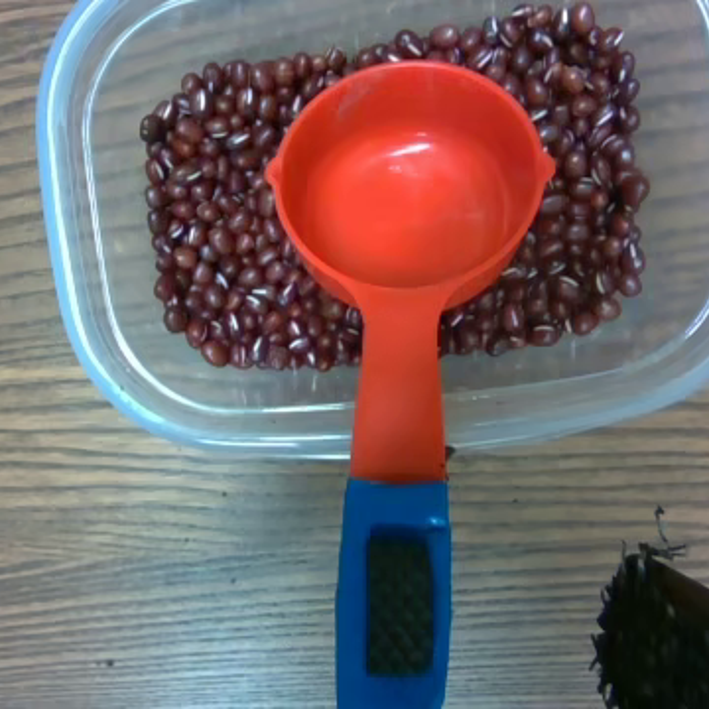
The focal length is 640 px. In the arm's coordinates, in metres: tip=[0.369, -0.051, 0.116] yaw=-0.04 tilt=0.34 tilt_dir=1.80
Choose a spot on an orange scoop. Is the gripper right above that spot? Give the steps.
Orange scoop: at (410, 170)
Where the gripper would land: (338, 418)
Offset right in the picture ~ 0.020 m
Offset up in the picture ~ 0.076 m
Picture right, in the arm's axes = (cos(yaw), sin(yaw)) = (cos(-0.04), sin(-0.04)) = (0.999, -0.040)
Picture up, in the arm's axes = (-sin(yaw), cos(yaw)) = (0.040, 0.999)
Move = offset right * picture right + offset up * picture up = 0.020 * (0.999, -0.040) + 0.076 * (0.040, 0.999) = (0.023, 0.075) m
Target = tip + move = (0.369, -0.051) + (0.023, 0.075) = (0.392, 0.024) m
Distance to move = sqrt(0.023**2 + 0.075**2) = 0.078 m
Lined up (within 0.02 m)? 0.078 >= 0.02, so no
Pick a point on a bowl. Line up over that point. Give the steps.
Bowl: at (532, 394)
Where the gripper would land: (338, 418)
Offset right in the picture ~ 0.046 m
Offset up in the picture ~ 0.021 m
Picture right, in the arm's axes = (cos(yaw), sin(yaw)) = (cos(-0.04), sin(-0.04)) = (0.999, -0.040)
Picture up, in the arm's axes = (-sin(yaw), cos(yaw)) = (0.040, 0.999)
Move = offset right * picture right + offset up * picture up = 0.046 * (0.999, -0.040) + 0.021 * (0.040, 0.999) = (0.047, 0.019) m
Target = tip + move = (0.369, -0.051) + (0.047, 0.019) = (0.416, -0.032) m
Distance to move = sqrt(0.047**2 + 0.019**2) = 0.051 m
Lined up before the move (within 0.02 m)? 0.051 >= 0.02, so no
